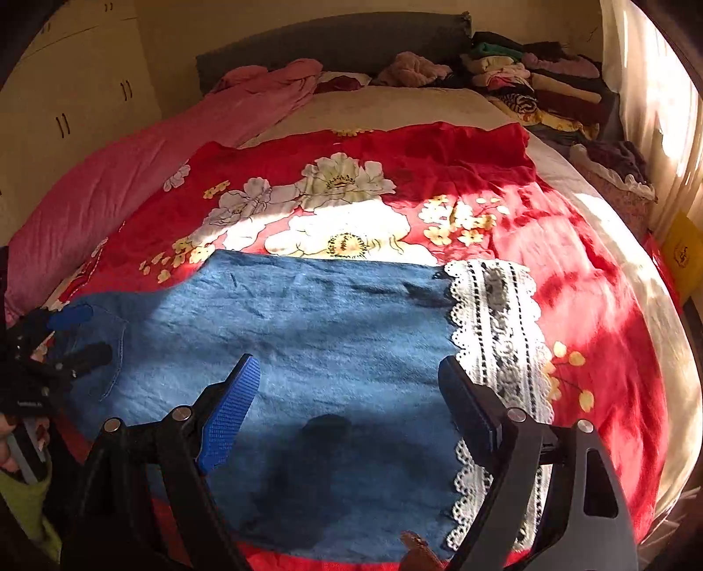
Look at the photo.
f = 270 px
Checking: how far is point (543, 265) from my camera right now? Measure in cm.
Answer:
20.7 cm
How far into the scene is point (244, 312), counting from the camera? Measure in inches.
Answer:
8.3 in
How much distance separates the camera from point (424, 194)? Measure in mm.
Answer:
332 mm
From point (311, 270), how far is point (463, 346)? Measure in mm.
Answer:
138 mm
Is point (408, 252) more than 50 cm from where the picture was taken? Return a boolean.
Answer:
false
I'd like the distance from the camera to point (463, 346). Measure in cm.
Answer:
17.1 cm
